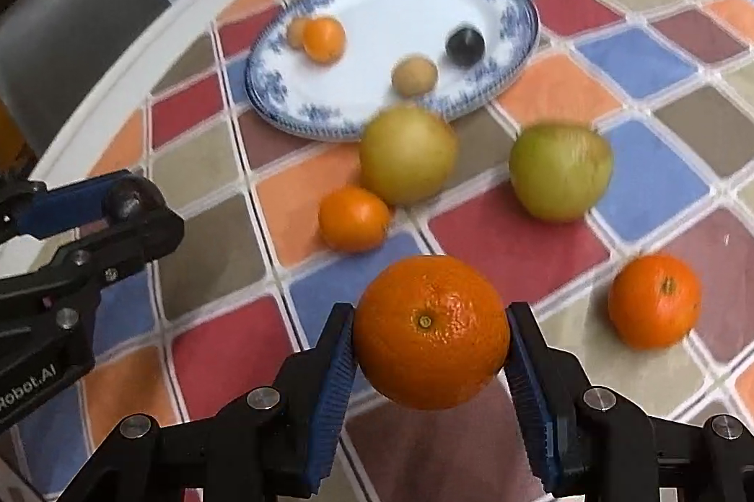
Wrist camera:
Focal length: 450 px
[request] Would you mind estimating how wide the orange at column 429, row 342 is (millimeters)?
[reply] Approximately 37 millimeters.
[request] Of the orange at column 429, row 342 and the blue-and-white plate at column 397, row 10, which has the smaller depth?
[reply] I'd say the orange.
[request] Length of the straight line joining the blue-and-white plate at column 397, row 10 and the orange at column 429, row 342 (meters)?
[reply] Approximately 0.306 meters.
